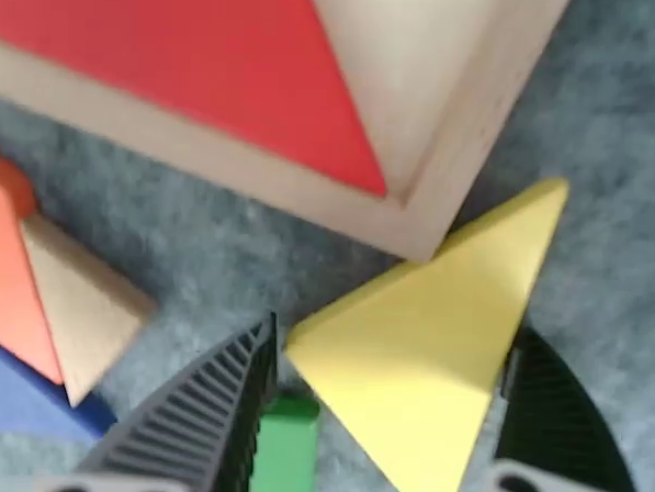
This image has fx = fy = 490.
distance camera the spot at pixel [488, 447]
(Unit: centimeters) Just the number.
13.7
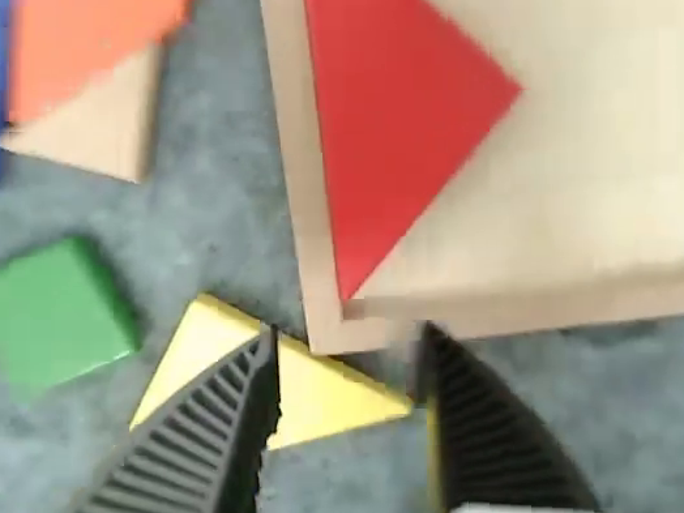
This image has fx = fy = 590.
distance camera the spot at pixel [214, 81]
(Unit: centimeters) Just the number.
15.2
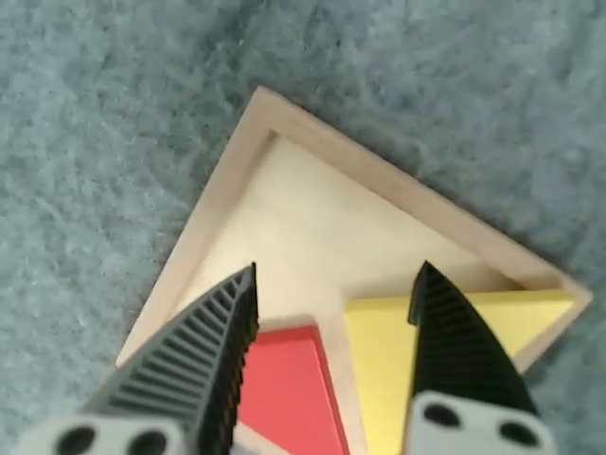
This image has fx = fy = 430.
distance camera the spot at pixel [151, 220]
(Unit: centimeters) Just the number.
16.6
